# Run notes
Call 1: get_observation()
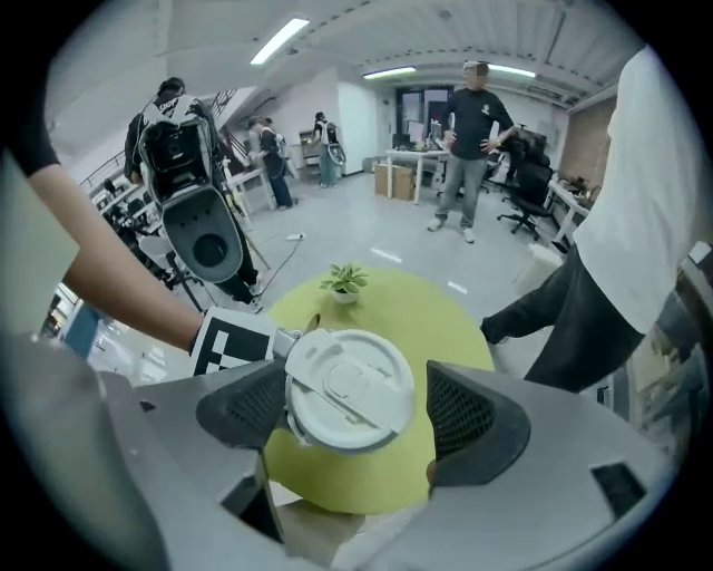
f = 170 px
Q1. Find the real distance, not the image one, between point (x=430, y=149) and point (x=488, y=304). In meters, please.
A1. approx. 2.84 m

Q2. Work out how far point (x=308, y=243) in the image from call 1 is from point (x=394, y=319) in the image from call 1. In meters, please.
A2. approx. 1.65 m

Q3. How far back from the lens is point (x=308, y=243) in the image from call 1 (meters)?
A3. approx. 1.80 m

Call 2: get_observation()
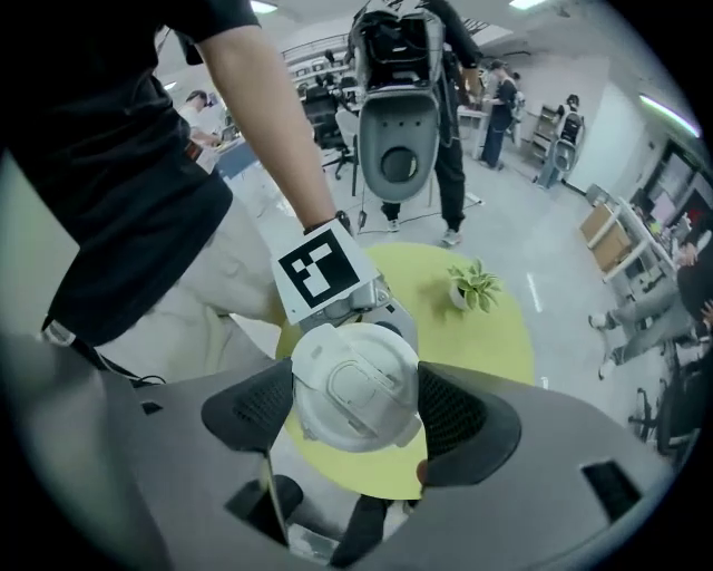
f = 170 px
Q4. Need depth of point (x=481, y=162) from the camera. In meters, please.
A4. approx. 1.85 m

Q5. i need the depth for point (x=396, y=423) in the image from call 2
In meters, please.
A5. approx. 0.09 m

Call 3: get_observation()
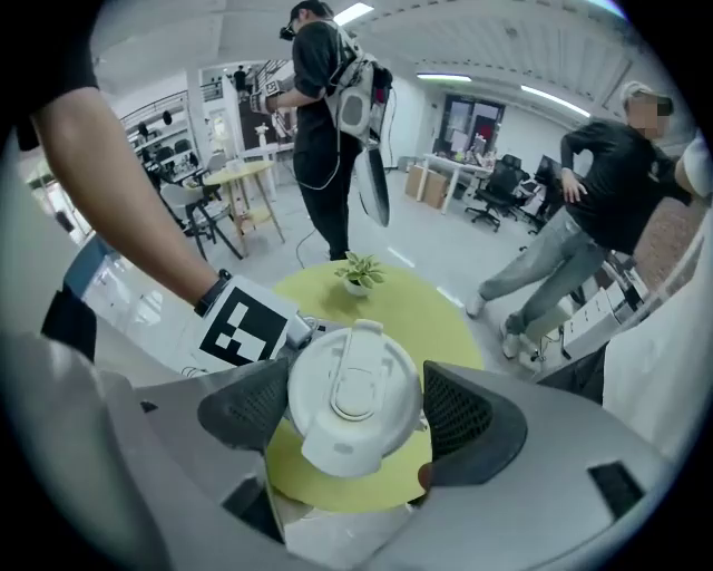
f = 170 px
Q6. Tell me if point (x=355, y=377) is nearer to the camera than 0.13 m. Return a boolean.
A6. true

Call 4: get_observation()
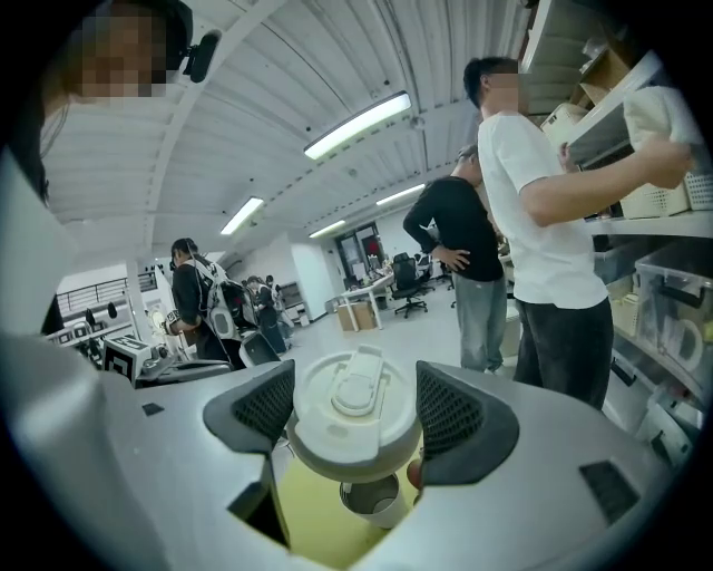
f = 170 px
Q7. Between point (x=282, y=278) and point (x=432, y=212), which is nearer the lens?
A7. point (x=432, y=212)

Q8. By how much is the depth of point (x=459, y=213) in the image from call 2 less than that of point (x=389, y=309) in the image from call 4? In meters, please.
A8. 2.75 m

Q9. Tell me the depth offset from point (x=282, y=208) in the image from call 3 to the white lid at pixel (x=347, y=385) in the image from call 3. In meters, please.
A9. approx. -1.91 m

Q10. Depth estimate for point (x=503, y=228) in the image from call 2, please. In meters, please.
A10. approx. 1.22 m

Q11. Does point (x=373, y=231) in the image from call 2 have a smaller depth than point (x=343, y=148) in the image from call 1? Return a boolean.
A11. true

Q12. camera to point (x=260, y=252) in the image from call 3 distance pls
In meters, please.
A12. approx. 1.45 m

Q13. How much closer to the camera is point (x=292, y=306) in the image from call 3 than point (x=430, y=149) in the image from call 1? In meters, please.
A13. 2.26 m

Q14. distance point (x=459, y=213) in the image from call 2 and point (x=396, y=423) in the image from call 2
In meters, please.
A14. approx. 1.30 m

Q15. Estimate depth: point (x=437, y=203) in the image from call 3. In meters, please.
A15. approx. 2.30 m

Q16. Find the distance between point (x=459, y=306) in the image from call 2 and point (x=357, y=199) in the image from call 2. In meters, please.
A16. approx. 1.61 m

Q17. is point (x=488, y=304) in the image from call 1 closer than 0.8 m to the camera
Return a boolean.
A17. false

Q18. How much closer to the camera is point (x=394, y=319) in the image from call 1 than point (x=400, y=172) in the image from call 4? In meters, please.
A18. 2.97 m

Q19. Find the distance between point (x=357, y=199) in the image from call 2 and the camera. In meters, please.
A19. approx. 1.62 m

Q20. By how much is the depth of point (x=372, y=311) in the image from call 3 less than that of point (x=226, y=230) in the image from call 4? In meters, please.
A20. 2.07 m

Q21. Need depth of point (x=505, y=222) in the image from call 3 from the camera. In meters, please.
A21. approx. 2.52 m

